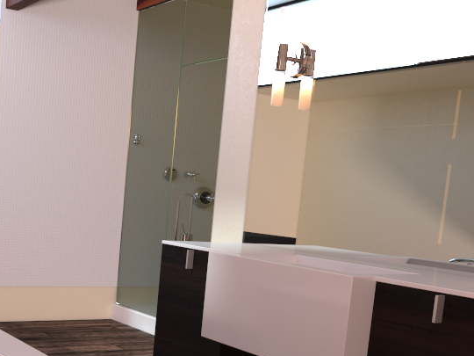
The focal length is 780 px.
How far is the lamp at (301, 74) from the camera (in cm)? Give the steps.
Endpoints: (308, 46), (299, 109)
Real span ~ 22.1 cm
Span in the image = sqrt((308 - 299)**2 + (109 - 46)**2) = 64 px
Distance = focal length * real span / span in the image = 780 * 22.1 / 64 = 269.3 cm
